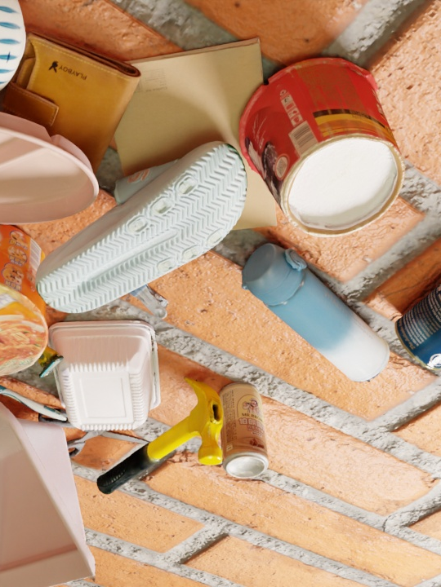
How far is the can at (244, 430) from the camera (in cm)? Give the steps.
Edge pixels: (240, 382), (246, 478)
True size across the line of sight ≈ 12.6 cm
Apparent size = √((246 − 240)² + (478 − 382)²) = 96 px
Focal length ≈ 750 px
Depth = focal length × true size ÷ apparent size = 750 × 12.6 ÷ 96 = 98.4 cm
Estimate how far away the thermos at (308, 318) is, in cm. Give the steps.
Edge pixels: (252, 253), (385, 366)
True size across the line of sight ≈ 20.1 cm
Apparent size = √((385 − 252)² + (366 − 253)²) = 175 px
Depth = focal length × true size ÷ apparent size = 750 × 20.1 ÷ 175 = 86.1 cm
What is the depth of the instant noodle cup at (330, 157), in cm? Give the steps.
Edge pixels: (320, 57), (320, 235)
True size across the line of sight ≈ 16.0 cm
Apparent size = 235 − 57 = 178 px
Depth = focal length × true size ÷ apparent size = 750 × 16.0 ÷ 178 = 67.4 cm
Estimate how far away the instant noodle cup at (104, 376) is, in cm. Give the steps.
Edge pixels: (54, 372), (159, 372)
True size across the line of sight ≈ 13.4 cm
Apparent size = 159 − 54 = 105 px
Depth = focal length × true size ÷ apparent size = 750 × 13.4 ÷ 105 = 95.7 cm
